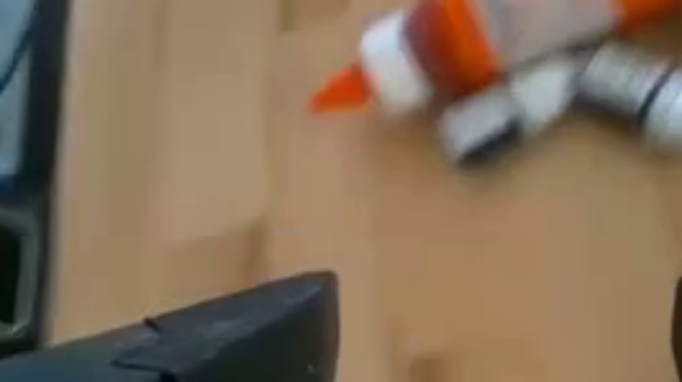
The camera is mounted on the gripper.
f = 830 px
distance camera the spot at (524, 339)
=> 8.9 in
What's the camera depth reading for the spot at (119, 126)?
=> 13.1 in
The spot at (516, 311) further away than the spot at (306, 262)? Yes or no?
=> no
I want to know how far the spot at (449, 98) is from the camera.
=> 9.9 in
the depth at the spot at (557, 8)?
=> 8.8 in
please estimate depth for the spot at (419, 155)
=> 10.4 in
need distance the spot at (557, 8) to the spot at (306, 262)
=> 4.4 in
